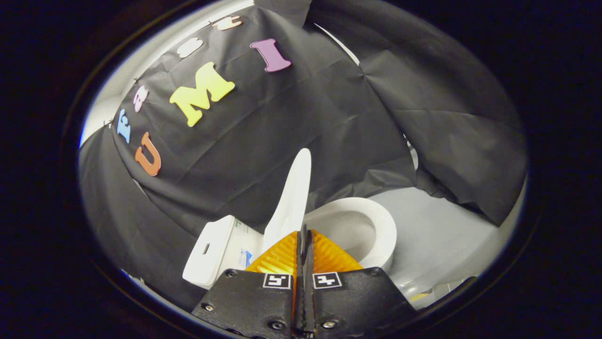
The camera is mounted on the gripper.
Prompt: At what distance from the camera does pixel x=219, y=123 appear, in meters? Just the number.
Response: 0.763

Prompt: How far is the tank at x=214, y=252 from me, looking through this camera, in meters? Just the number.
Response: 0.338

Prompt: So which is further, pixel x=318, y=195 or pixel x=247, y=190?
Response: pixel x=318, y=195

Prompt: Going by depth from the camera, is pixel x=240, y=120 the nearer one relative to pixel x=227, y=193?
Response: Yes.

Prompt: How far from the camera would you say pixel x=210, y=157 is, in meters? Just the number.
Response: 0.843

Prompt: the depth at pixel x=262, y=151, in meters? Just the number.
Response: 0.919

Prompt: Q: distance between pixel x=318, y=195 and the tank at x=214, y=252, in meters? Just the number.
Response: 0.923

